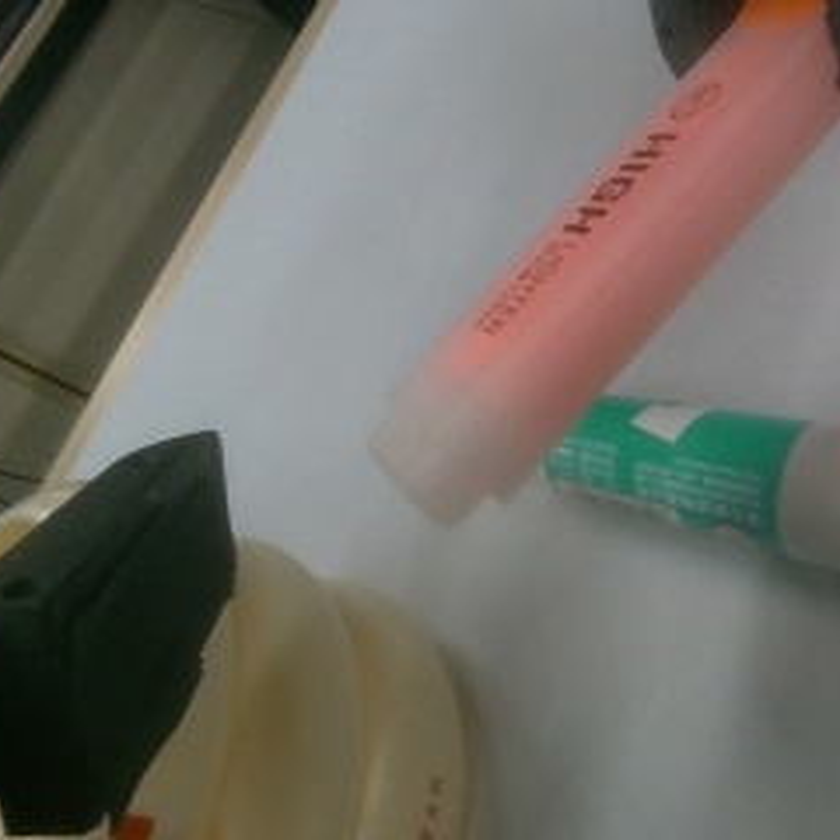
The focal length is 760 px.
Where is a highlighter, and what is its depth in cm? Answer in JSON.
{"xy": [575, 306], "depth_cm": 9.5}
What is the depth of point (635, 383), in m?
0.196
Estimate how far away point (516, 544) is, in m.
0.197
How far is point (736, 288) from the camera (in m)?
0.190
